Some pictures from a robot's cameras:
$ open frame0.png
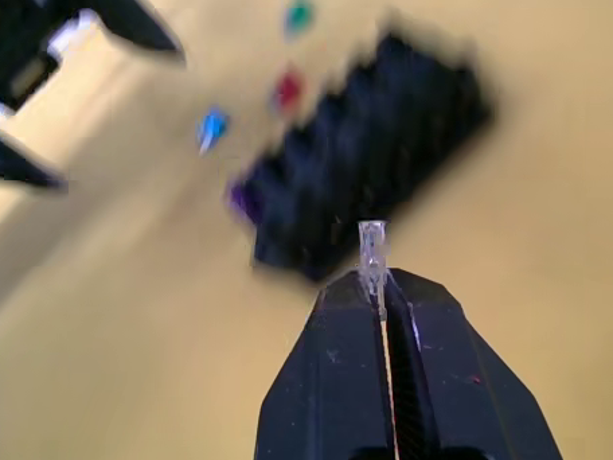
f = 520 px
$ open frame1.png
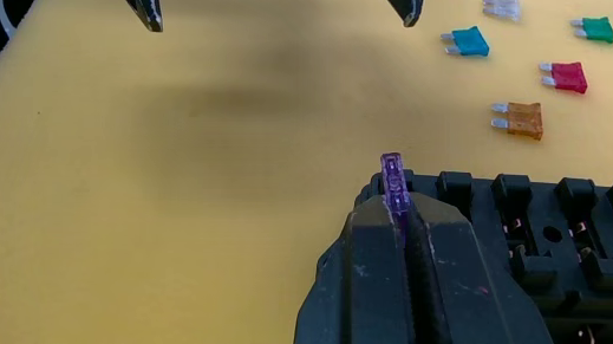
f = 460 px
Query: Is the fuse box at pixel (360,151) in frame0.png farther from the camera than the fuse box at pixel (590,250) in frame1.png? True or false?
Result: True
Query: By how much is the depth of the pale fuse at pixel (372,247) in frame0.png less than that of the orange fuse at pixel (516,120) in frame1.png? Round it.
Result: 7 cm
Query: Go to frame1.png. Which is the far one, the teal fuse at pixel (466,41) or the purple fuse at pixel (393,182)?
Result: The teal fuse
